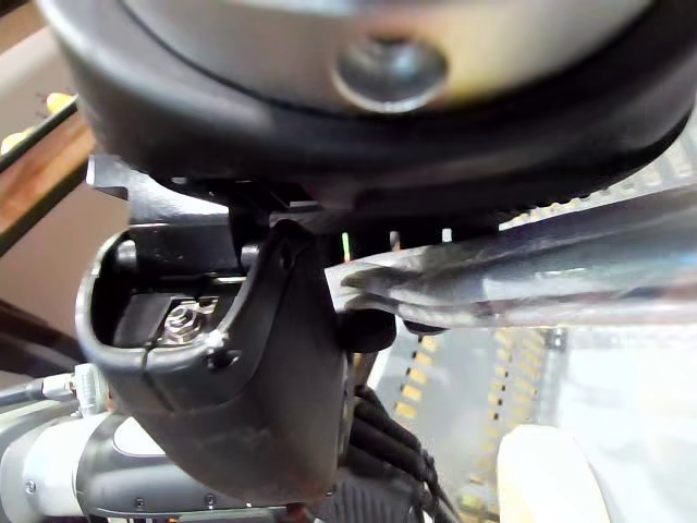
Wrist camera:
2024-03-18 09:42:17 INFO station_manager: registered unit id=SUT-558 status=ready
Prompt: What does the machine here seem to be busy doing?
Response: It seems to be gripping a shiny, clear or silvery item, though the wider task isn't clear.

Prompt: distance from camera to the point at (135, 267)? Tell me briefly.
Response: I'd say 6.7 centimeters.

Prompt: Could you tell me how far apart the point at (530, 247) and the spot at (523, 274) really are? Tell me briefly.
Response: They're about 0.6 centimeters apart.

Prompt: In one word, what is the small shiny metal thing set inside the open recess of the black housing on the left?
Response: Screw

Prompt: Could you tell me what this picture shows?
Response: It is a close-up of black robotic gripper hardware with a shiny, translucent or silvery item at its fingers, with white and grey machinery at the lower left and a bright, blurry surface behind.

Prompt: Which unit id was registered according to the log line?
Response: The registered unit id is SUT-558.

